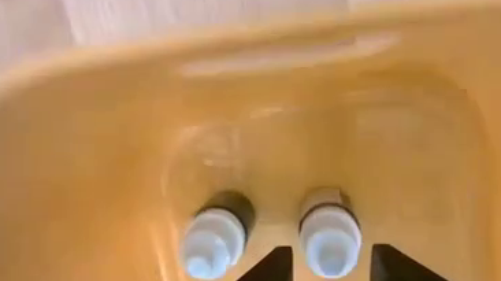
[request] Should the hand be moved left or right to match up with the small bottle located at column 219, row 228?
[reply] left
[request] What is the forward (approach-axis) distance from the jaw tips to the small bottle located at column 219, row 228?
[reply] 1.6 centimeters
